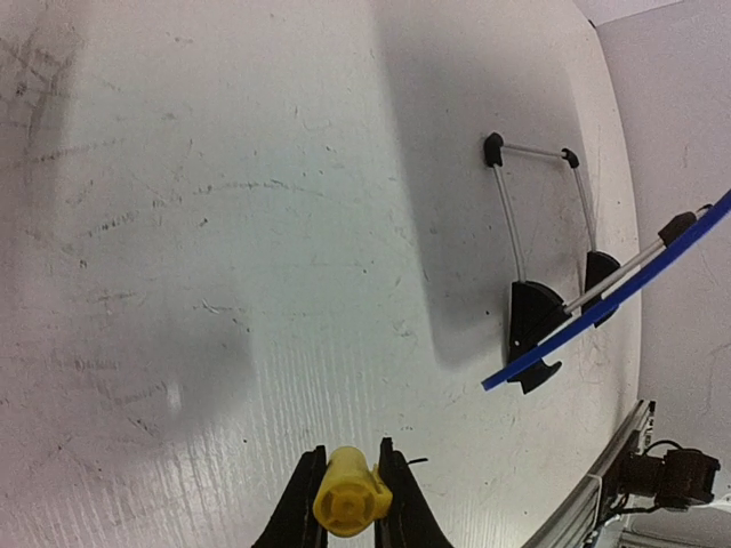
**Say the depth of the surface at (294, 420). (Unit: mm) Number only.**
147

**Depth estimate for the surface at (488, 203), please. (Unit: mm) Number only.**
238

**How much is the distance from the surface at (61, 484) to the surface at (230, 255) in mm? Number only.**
104

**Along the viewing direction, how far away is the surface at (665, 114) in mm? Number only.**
512

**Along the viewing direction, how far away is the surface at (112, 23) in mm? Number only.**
105

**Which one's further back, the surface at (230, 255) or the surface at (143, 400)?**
surface at (230, 255)

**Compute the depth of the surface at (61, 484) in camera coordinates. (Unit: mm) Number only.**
89

